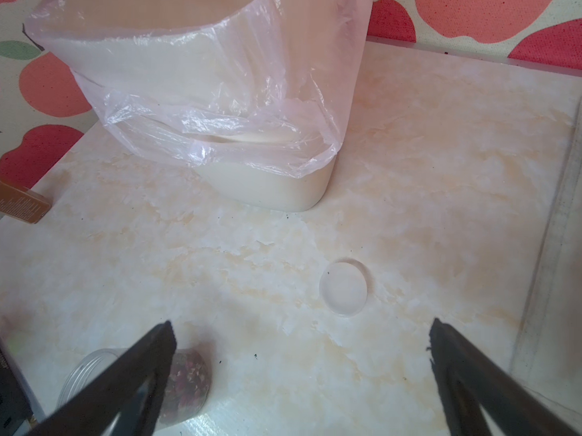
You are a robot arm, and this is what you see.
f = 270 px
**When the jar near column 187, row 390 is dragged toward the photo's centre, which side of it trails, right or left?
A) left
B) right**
A)

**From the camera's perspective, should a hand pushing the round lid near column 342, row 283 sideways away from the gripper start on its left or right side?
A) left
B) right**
A)

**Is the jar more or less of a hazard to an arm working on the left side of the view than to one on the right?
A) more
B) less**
A)

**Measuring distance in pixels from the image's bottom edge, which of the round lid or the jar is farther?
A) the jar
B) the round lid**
B)

